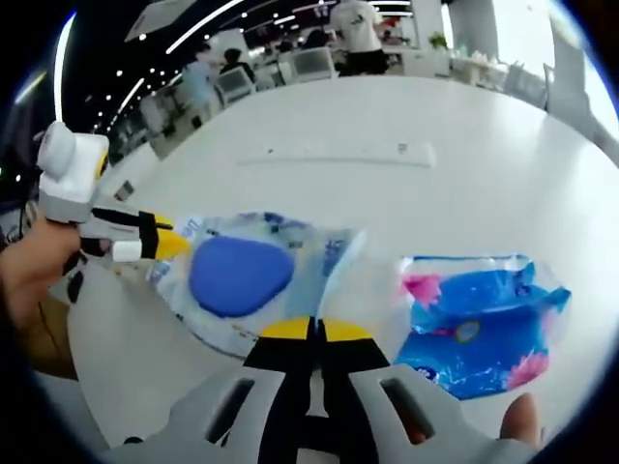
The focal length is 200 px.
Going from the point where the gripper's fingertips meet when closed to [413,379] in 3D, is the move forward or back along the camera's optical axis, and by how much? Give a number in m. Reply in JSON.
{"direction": "back", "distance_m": 0.078}

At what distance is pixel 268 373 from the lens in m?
0.060

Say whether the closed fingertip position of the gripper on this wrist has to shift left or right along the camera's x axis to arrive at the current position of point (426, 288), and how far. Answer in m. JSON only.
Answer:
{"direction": "right", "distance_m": 0.065}

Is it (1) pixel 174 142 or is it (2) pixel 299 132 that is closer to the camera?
(2) pixel 299 132

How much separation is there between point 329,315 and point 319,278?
2.7cm

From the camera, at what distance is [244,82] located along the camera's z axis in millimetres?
1962

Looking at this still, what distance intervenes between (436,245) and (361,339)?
104mm

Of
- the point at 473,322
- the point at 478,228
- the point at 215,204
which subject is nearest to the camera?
the point at 473,322

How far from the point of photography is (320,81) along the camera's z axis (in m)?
0.643

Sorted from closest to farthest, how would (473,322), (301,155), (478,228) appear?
1. (473,322)
2. (478,228)
3. (301,155)

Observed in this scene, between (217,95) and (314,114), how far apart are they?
2.775m

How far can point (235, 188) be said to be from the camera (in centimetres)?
26.4

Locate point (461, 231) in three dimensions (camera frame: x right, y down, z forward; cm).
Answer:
(12.7, 0.3, 14.4)

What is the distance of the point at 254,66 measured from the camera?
2.505 metres

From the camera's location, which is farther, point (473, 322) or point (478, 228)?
point (478, 228)

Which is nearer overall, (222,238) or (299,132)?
(222,238)

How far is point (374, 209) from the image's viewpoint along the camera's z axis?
0.183 meters

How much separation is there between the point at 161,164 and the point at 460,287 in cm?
76.6

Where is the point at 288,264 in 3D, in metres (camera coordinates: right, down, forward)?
(-0.019, 0.028, 0.155)

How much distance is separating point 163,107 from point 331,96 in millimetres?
4856

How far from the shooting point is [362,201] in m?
0.193

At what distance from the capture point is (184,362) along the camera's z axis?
0.123 metres

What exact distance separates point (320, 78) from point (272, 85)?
1.555 metres

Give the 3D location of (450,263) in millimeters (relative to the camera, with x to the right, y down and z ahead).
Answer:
(104, 27, 131)

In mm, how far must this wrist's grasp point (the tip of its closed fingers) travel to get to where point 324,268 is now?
31

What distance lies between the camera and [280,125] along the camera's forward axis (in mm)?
382

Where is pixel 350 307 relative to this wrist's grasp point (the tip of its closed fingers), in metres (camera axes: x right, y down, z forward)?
(0.014, -0.001, 0.002)
